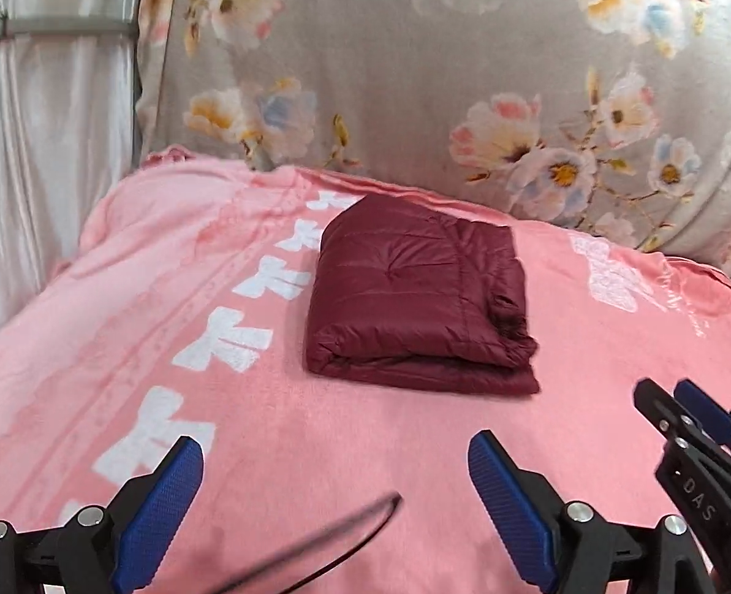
Q: Between the spot at <651, 262> and the spot at <461, 485>, which is at greater depth? Tell me briefly.
A: The spot at <651, 262>, by depth.
Q: How far away does the maroon quilted jacket located at <413, 295> sit from the point where this was shot? Tell me briefly.
A: Roughly 15.1 in.
Q: How far away from the viewer does the spot at <107, 92> sit? Tell me briefly.
A: About 20.4 in.
Q: I'm checking: the spot at <149, 305> further than 12 in from the camera? Write 1 for yes and 0 for no.
A: 1
Q: Please report the distance between the lens and the spot at <102, 255>. Tell me briefly.
A: 20.1 in, roughly.
Q: Is the spot at <157, 593> more distant from the camera than 2.8 in? Write 1 for yes and 0 for no.
A: 1
